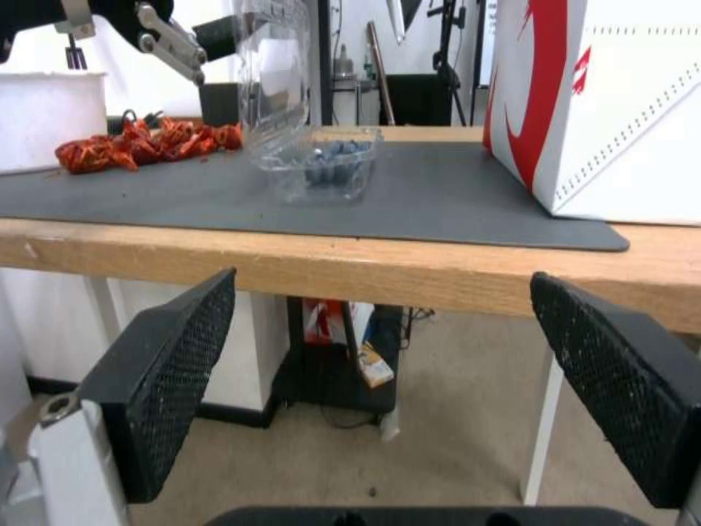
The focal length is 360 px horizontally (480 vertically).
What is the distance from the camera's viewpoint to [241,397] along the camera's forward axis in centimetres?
122.5

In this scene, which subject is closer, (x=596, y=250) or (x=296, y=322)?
(x=596, y=250)

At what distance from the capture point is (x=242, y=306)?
43.96 inches

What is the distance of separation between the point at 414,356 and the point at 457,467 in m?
0.461

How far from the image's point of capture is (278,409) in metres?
1.309

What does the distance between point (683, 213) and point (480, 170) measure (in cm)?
19.0

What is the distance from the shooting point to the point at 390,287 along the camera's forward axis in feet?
0.711

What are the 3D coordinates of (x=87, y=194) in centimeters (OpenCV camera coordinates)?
(-27.1, -5.2, 36.0)

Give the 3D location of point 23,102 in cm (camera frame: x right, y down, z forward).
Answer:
(-39.0, -14.2, 41.9)

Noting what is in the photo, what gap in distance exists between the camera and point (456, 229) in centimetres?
25.2

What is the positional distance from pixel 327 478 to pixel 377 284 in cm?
99.9

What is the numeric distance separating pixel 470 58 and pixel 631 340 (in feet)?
8.946

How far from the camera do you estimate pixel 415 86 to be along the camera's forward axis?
272.5 centimetres

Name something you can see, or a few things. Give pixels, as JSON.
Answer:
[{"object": "clear lid", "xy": [275, 70]}]

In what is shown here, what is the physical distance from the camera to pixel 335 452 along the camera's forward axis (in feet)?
3.799

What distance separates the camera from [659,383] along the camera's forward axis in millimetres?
71

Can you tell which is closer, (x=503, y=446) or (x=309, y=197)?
(x=309, y=197)

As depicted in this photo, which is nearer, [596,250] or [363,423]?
[596,250]
